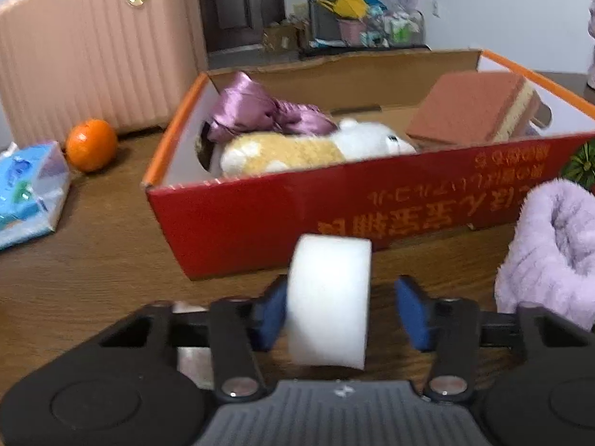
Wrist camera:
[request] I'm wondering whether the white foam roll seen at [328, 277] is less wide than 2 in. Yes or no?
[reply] yes
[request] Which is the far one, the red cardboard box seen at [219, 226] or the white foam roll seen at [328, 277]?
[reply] the red cardboard box
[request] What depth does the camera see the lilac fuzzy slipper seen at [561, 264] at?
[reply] 5.2 in
